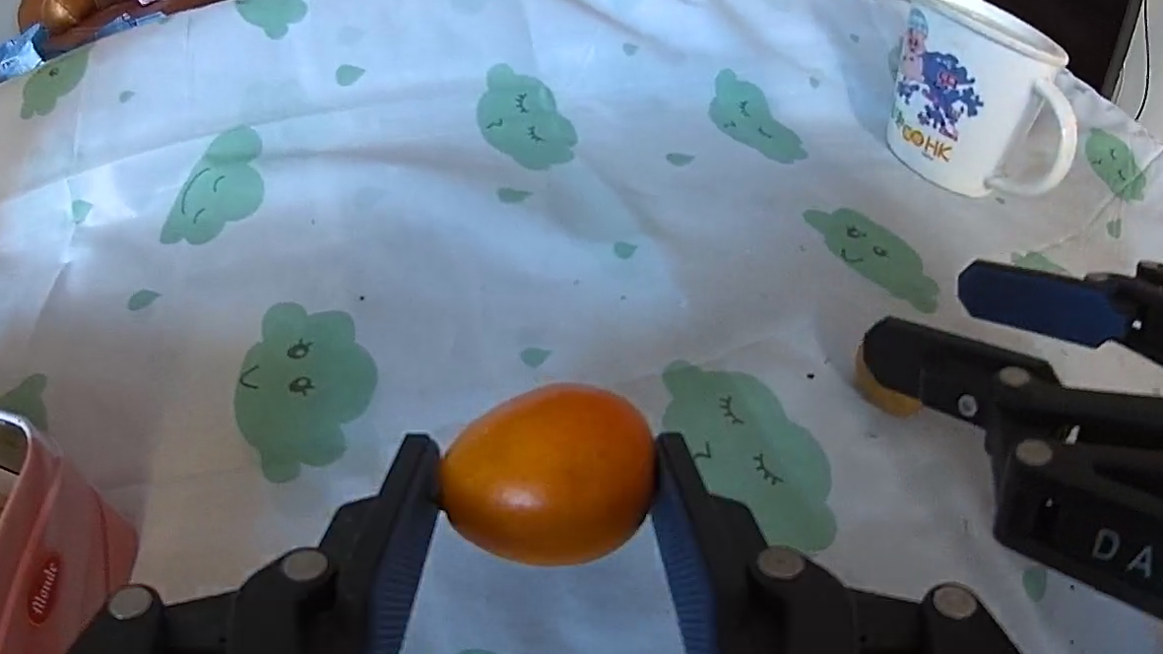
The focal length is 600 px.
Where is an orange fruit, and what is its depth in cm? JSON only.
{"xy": [546, 479], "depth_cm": 9.6}
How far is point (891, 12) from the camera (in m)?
0.334
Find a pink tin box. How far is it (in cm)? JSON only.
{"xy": [64, 551], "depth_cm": 9.5}
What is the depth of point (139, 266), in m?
0.204
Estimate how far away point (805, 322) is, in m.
0.190
